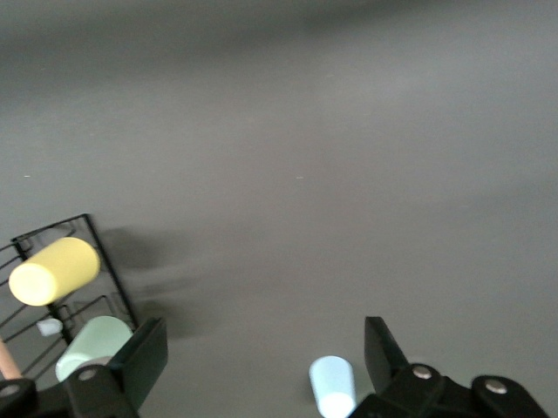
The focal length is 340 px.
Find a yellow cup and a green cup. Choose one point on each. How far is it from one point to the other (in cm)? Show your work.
Yellow cup: pixel (53, 269), depth ≈ 42.2 cm
Green cup: pixel (97, 344), depth ≈ 46.2 cm
Difference across the image ≈ 11.6 cm
Depth difference = 46.2 - 42.2 = 4.0 cm
Total distance = sqrt(difference across the image^2 + depth difference^2) = sqrt(11.6^2 + 4.0^2) = 12.3 cm
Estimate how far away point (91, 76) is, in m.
0.498
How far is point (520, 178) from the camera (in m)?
0.545
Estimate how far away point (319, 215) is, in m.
0.557
